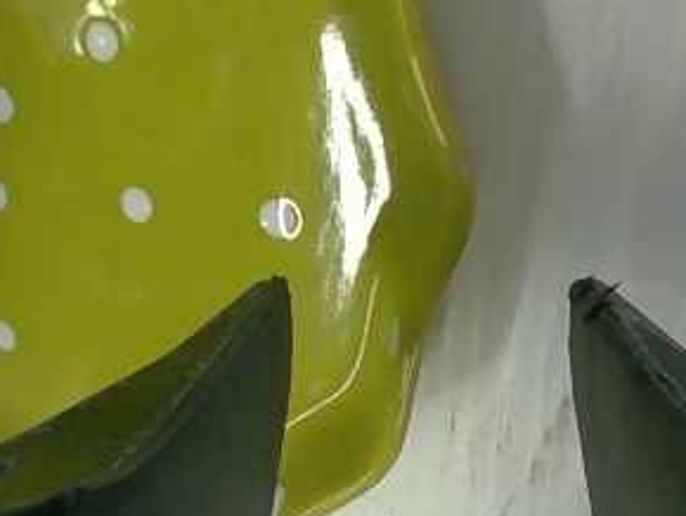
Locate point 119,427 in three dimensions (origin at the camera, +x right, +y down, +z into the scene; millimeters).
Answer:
(-21, 16, 91)

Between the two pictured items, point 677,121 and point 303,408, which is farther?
point 303,408

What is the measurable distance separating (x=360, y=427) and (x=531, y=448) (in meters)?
0.033

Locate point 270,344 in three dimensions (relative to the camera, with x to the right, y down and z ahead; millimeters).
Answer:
(-10, 12, 131)

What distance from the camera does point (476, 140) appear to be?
6.28 inches

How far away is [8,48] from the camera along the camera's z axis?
0.192 meters

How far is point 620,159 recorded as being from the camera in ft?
0.489

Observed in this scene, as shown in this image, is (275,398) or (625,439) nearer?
(625,439)

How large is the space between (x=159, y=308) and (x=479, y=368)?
0.068 m

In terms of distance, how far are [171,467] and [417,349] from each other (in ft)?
0.305

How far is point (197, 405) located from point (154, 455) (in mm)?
14

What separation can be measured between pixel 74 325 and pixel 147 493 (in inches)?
5.53

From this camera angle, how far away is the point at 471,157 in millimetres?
161

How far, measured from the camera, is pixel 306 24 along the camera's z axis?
160 millimetres

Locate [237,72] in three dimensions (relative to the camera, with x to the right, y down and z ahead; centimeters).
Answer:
(-1.9, -3.4, 17.0)

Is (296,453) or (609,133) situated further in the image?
(296,453)

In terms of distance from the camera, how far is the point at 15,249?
0.691ft

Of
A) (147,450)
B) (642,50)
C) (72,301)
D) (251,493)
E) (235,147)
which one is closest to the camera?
(147,450)

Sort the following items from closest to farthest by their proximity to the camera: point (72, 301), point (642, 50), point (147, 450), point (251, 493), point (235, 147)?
point (147, 450), point (251, 493), point (642, 50), point (235, 147), point (72, 301)

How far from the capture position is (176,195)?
0.186 metres

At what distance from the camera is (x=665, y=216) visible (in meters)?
0.149

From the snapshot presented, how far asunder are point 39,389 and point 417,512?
0.092 metres

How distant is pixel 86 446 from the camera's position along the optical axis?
8.5 centimetres
